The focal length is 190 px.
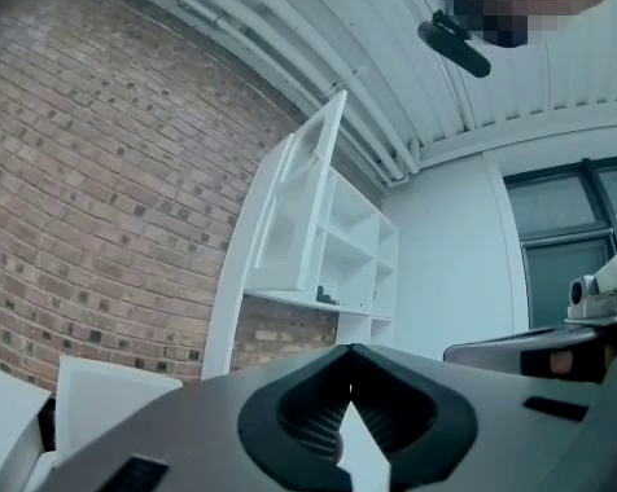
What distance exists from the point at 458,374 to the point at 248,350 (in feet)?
3.15

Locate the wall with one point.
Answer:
[105, 181]

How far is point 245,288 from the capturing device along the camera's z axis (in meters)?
0.56

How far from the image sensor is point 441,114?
133.2 centimetres

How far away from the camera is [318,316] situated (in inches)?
45.57

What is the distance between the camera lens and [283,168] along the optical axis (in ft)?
2.37

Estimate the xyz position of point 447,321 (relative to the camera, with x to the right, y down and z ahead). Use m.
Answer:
(0.962, 0.543, 1.096)

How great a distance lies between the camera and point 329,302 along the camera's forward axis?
1069mm

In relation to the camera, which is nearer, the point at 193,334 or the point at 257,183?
the point at 193,334

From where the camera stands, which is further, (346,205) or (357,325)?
(346,205)

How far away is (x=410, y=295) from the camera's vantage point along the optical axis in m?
1.38

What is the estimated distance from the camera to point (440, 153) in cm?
152.7

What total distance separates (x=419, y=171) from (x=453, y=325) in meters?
1.55

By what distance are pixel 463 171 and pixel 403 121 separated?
29.44 inches

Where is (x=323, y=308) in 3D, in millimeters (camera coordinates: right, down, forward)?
(63, 288, 869)

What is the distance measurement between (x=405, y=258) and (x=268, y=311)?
47.44 inches

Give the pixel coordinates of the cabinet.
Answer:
(359, 242)

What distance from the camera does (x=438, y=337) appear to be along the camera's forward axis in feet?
3.60

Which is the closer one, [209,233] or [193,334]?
[193,334]
